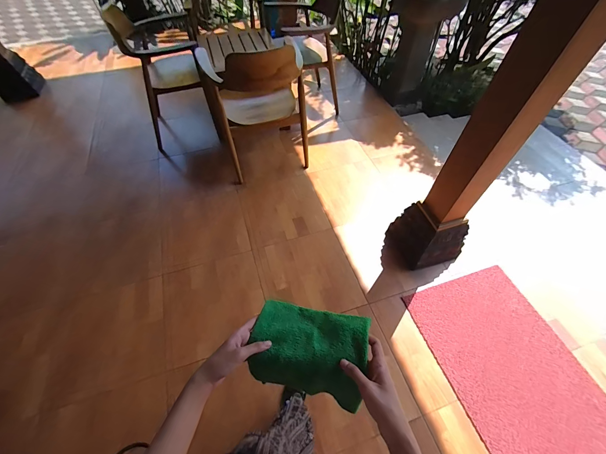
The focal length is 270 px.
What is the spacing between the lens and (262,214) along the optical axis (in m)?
1.702

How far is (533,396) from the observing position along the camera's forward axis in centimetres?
114.0

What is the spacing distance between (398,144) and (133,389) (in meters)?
2.117

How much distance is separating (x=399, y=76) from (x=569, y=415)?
2349 mm

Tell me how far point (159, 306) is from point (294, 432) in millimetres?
863

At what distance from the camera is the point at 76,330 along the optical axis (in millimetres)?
1210

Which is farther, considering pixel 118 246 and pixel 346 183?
pixel 346 183

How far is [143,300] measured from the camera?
1.339m

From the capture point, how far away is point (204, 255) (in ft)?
4.976

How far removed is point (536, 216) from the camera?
182.3 cm

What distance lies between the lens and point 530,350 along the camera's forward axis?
1.226 metres

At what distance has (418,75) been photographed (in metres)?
2.205

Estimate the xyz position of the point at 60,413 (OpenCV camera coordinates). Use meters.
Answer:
(-0.931, 0.714, 1.047)

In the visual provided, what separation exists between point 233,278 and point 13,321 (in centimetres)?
92.7

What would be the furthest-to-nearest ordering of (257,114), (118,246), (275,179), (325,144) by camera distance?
1. (325,144)
2. (275,179)
3. (257,114)
4. (118,246)

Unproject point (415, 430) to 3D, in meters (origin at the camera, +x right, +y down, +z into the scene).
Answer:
(0.452, 0.819, 1.097)

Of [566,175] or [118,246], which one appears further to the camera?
[566,175]

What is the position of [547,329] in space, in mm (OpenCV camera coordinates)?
(1125, 473, 1260)

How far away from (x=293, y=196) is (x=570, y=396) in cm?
161.3

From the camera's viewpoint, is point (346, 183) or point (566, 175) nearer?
point (346, 183)

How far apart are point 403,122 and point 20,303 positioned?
8.616 feet

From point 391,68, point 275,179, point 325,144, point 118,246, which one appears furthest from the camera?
point 391,68

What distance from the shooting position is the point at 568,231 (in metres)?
1.744
